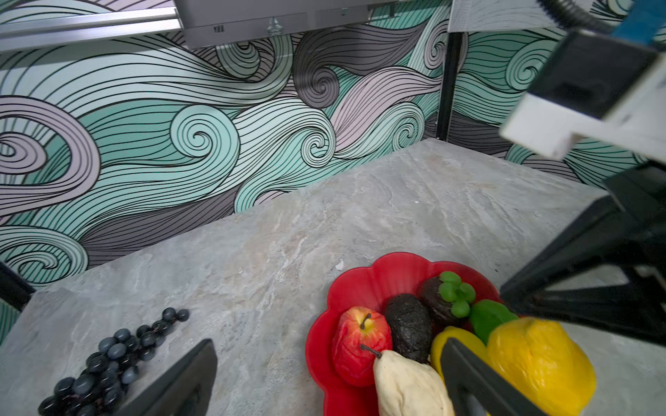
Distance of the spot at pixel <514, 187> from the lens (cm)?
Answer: 53.5 cm
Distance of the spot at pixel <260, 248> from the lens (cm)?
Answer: 49.2 cm
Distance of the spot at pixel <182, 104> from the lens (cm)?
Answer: 49.9 cm
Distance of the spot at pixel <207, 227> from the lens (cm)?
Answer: 58.1 cm
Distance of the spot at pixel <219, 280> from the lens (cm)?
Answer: 43.8 cm
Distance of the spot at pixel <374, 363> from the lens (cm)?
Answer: 21.9 cm
